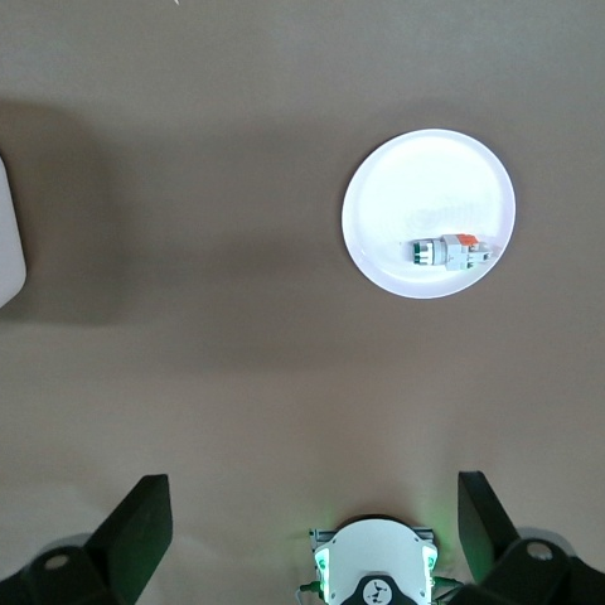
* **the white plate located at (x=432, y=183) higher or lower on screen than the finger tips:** higher
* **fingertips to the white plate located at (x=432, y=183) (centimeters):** 42
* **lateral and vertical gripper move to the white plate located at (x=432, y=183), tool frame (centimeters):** right 11, up 15
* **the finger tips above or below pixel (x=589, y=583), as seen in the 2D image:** above
